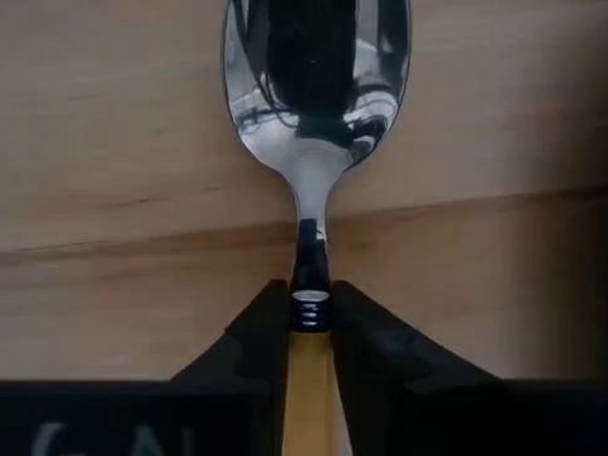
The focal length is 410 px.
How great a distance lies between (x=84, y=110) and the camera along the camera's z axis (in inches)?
3.97

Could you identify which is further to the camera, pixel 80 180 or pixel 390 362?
pixel 80 180

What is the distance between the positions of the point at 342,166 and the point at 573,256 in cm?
7.7

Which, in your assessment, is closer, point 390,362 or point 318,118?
point 390,362

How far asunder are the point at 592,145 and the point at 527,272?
39 millimetres

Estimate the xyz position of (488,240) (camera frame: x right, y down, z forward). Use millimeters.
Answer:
(52, 3, 119)

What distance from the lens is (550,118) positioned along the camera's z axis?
0.114 m

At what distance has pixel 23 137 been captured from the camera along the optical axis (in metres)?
0.100

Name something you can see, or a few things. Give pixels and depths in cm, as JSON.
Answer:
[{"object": "orange handle", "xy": [307, 332], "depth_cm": 10.0}, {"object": "spoon", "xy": [317, 76], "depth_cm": 8.9}]

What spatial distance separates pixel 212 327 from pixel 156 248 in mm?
27

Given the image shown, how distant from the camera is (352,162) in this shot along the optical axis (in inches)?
3.74

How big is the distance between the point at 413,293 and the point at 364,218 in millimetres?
27

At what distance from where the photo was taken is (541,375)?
12.9 centimetres

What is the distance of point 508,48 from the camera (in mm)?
110

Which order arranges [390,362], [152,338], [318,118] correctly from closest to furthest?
[390,362] → [318,118] → [152,338]

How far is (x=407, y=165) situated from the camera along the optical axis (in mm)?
112

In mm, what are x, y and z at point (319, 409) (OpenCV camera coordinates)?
(4, 49, 110)

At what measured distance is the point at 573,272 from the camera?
12.3 centimetres
